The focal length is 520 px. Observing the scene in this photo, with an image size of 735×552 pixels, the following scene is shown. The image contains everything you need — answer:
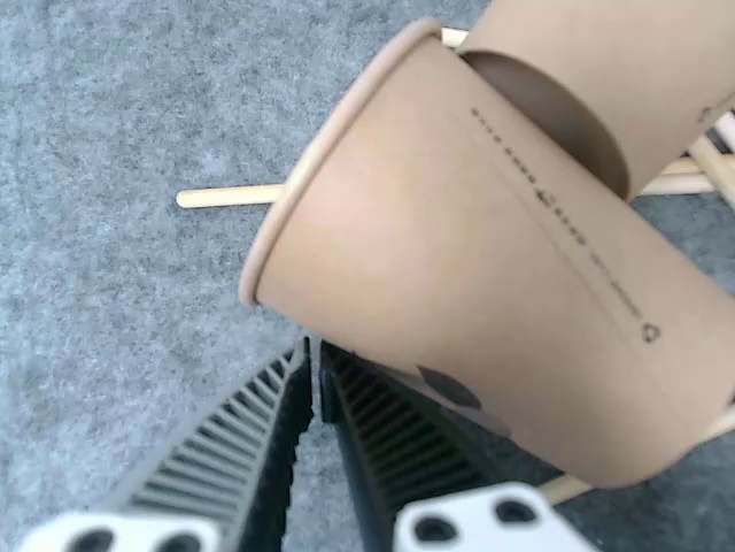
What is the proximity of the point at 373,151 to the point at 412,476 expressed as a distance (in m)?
0.054

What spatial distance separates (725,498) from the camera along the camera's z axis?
12.6 cm

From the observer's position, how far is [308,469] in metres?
0.138

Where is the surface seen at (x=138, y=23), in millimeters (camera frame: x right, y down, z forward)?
(-77, -86, 175)

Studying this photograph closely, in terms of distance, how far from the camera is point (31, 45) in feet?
0.586

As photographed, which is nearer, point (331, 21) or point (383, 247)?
point (383, 247)

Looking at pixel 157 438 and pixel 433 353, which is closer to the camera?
pixel 433 353

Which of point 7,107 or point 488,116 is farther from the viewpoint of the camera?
point 7,107

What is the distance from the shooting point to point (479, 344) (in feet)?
0.306

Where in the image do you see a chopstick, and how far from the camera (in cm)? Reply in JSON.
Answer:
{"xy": [230, 197], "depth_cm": 15.4}

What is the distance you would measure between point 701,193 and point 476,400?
0.092m

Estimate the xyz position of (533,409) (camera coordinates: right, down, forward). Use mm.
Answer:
(32, 25, 99)

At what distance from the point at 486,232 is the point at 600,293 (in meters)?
0.023

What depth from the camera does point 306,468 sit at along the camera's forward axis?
138 millimetres

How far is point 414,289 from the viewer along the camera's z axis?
3.56 inches

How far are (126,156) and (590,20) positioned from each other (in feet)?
0.451

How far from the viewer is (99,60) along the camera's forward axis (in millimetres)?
174

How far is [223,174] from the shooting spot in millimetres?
159
